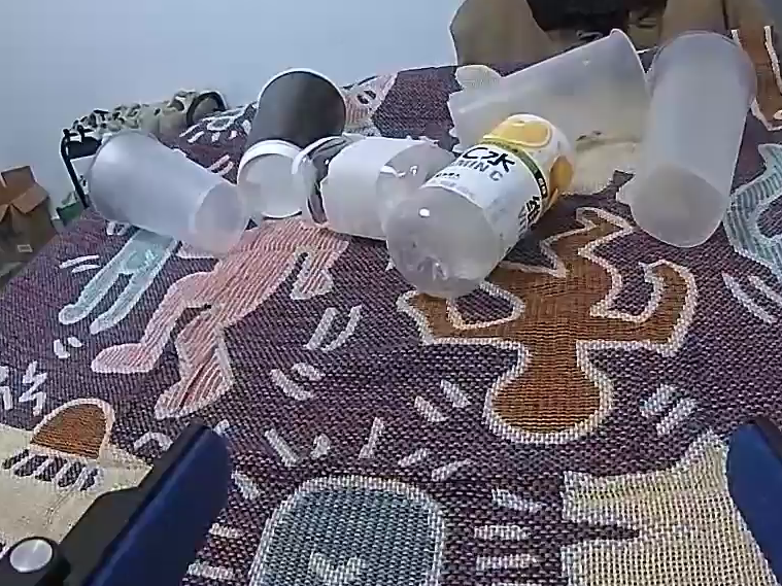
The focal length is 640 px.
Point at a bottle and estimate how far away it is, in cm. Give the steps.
Position in the image: (449, 230)
Endpoints: (451, 164), (514, 245)
Span in pixels = sqrt((514 - 451)^2 + (245 - 164)^2) = 103 px
Actual span: about 5.7 cm
Distance from the camera = focal length * actual span / span in pixels = 640 * 5.7 / 103 = 35.4 cm
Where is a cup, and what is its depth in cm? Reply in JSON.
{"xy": [678, 193], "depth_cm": 34.3}
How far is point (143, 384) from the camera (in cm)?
32.7
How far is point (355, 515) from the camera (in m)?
0.241
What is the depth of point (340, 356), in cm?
32.6
